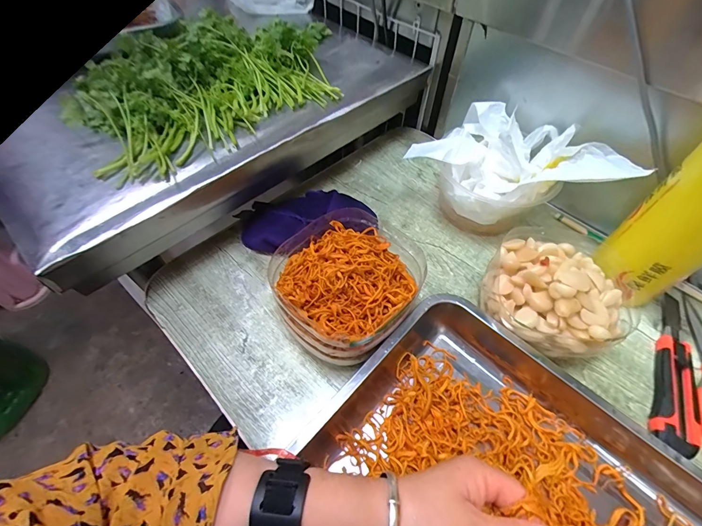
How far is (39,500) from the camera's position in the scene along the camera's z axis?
21.4 centimetres

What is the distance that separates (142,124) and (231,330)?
0.817 ft

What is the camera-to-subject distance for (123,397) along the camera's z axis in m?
0.89

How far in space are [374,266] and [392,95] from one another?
331 millimetres

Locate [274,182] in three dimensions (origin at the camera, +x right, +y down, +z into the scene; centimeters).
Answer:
(-10.6, -11.1, 47.6)

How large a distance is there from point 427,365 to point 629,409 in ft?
0.72

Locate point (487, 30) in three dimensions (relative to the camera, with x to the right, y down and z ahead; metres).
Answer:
(0.183, -0.311, 0.454)

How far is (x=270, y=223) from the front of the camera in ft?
1.55

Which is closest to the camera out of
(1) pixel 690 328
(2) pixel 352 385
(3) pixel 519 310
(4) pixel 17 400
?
(2) pixel 352 385

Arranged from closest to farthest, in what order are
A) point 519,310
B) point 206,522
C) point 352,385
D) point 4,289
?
point 206,522, point 352,385, point 519,310, point 4,289

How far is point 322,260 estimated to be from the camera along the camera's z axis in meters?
0.37

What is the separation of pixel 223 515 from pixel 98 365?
3.044 feet

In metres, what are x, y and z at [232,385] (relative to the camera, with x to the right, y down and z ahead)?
(-0.130, 0.134, 0.378)

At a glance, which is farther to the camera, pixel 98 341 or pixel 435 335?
pixel 98 341

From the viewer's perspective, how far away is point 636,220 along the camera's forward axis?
1.279ft

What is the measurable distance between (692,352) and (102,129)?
2.486 ft

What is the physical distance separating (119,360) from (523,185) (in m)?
1.05

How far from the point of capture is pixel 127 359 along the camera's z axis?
0.94 m

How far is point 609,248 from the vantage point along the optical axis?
1.406 feet

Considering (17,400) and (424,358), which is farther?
(17,400)

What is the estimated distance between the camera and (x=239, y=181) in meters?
0.43

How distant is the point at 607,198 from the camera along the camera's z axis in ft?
1.68

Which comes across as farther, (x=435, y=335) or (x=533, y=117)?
(x=533, y=117)
